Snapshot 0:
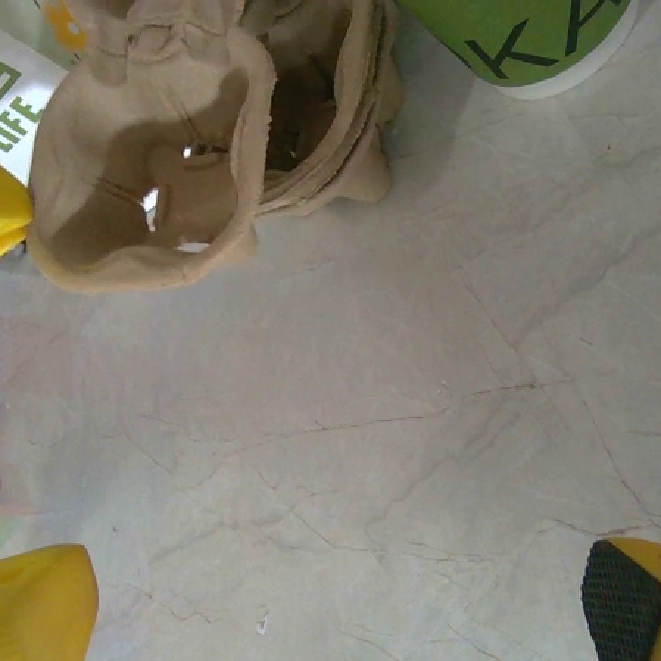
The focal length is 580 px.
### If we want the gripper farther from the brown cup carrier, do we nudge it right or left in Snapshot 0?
right

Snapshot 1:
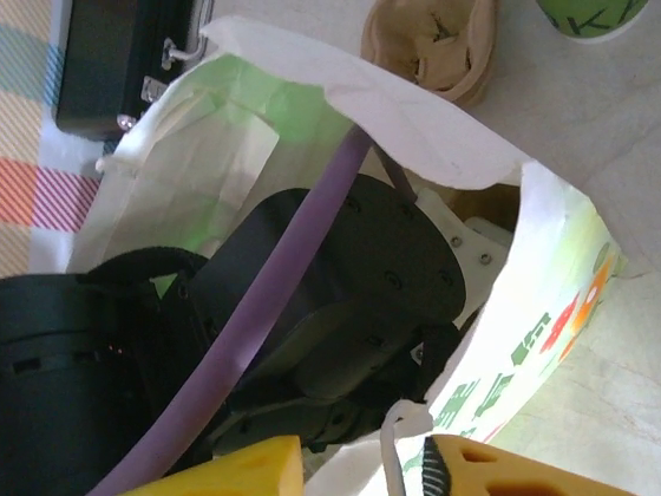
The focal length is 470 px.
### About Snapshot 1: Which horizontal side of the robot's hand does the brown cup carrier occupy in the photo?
right

